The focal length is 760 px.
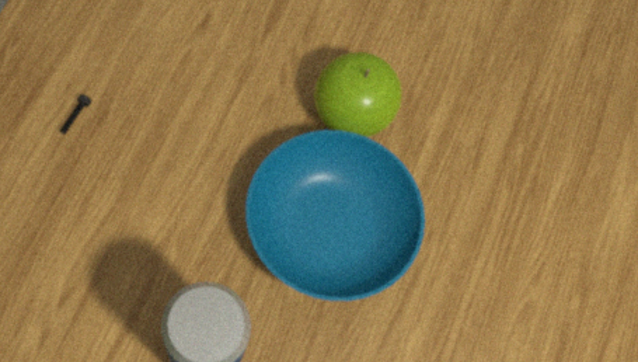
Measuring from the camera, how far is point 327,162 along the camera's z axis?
61.6 cm

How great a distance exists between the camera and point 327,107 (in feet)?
1.964

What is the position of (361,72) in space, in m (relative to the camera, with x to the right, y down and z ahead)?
(0.032, -0.083, 0.592)

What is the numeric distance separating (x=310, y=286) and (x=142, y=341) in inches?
5.25

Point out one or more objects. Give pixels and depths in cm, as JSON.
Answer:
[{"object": "bowl", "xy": [335, 215], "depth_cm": 61.2}, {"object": "can", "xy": [205, 334], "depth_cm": 43.6}]

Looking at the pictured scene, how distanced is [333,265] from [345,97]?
0.428 feet

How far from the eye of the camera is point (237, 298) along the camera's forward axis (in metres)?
0.449

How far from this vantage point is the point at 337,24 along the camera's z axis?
678 mm

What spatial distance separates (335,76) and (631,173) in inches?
10.43

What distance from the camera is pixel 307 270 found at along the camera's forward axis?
58.9 cm

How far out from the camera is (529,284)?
0.619m

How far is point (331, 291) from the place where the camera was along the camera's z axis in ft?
1.877

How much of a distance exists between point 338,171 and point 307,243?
2.54 inches

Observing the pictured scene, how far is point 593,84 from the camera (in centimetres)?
69.1

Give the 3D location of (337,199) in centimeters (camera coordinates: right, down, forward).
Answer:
(1.4, 1.5, 61.6)
